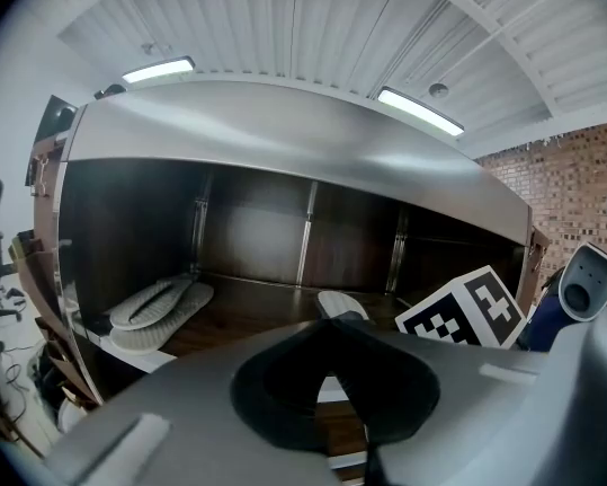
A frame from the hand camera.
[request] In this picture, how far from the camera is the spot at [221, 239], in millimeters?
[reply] 548 mm or so.
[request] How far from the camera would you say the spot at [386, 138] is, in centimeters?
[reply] Close to 12.0 cm.
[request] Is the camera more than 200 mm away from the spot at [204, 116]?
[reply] Nope.
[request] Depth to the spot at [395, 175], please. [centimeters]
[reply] Approximately 12.6 cm.
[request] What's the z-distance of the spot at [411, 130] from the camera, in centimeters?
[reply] Approximately 11.9 cm.
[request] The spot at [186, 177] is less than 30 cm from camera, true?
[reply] Nope.
